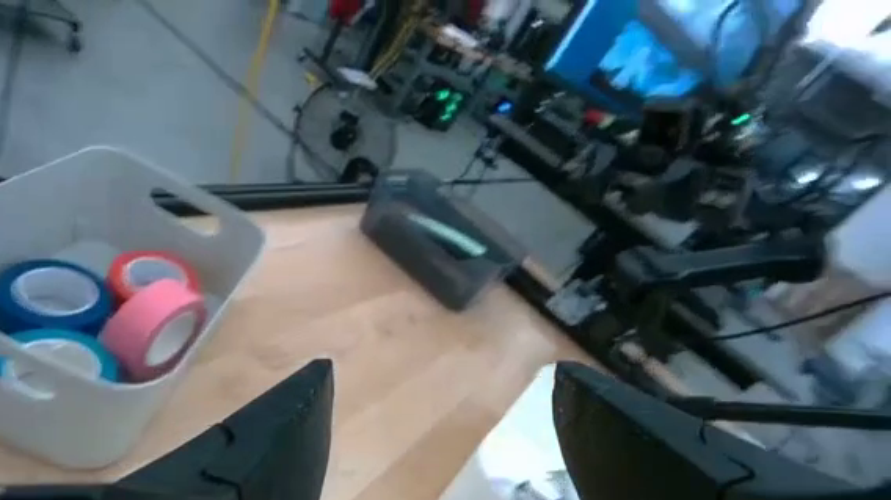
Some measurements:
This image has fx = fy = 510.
[request] Advance the TCP 5 inches along its approach direction: would it remain short of the tape rolls at (99, 314)?
[reply] yes
[request] How far do I need to slide sideways to line up with the tape rolls at (99, 314)?
[reply] left 7.7 inches
